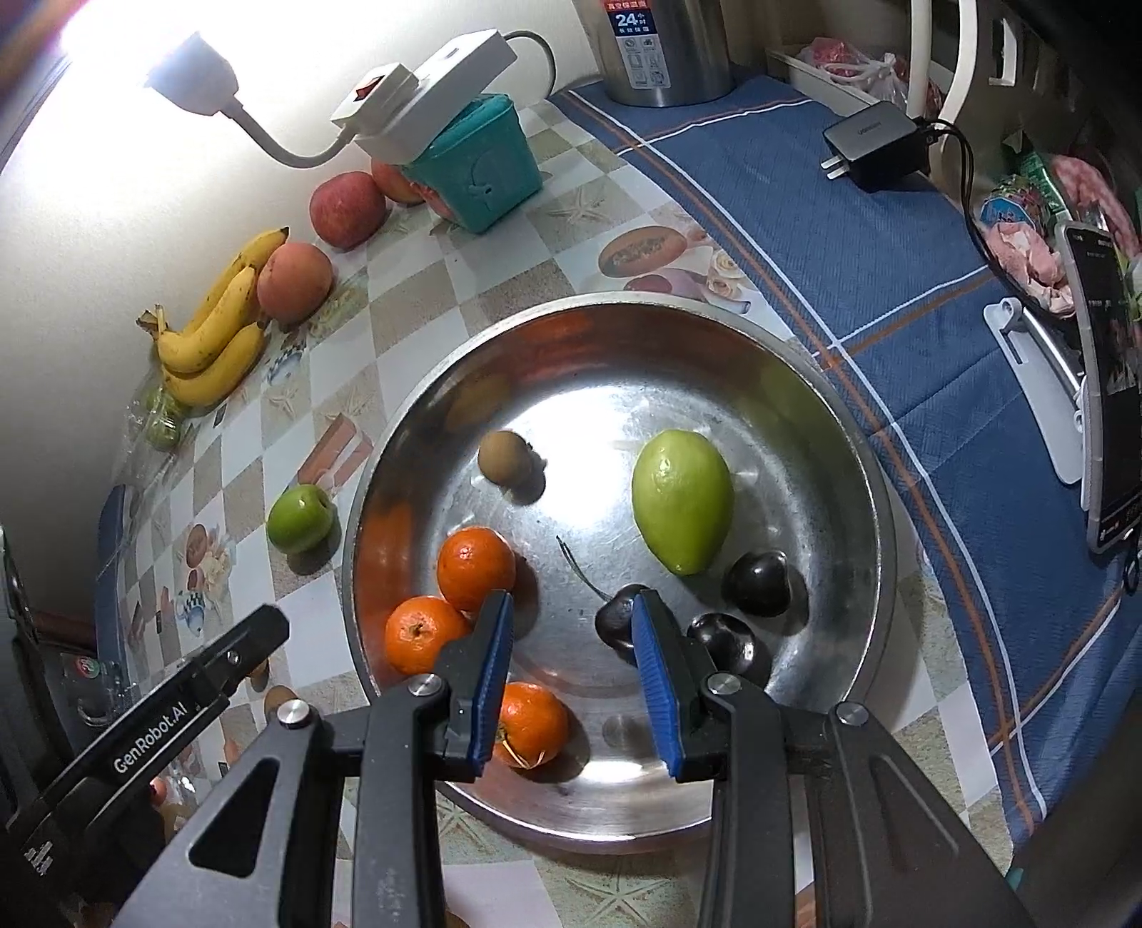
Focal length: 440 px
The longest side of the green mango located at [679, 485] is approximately 5 cm.
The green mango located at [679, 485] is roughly 4 cm across.
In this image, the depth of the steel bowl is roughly 21 cm.
